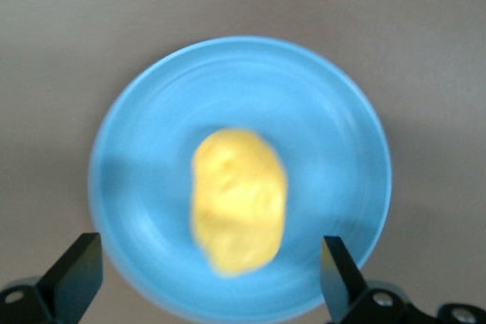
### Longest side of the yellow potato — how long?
9.1 centimeters

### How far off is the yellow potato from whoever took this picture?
22.3 centimeters

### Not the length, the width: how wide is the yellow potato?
5.8 centimeters

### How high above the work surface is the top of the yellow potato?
5.3 centimeters

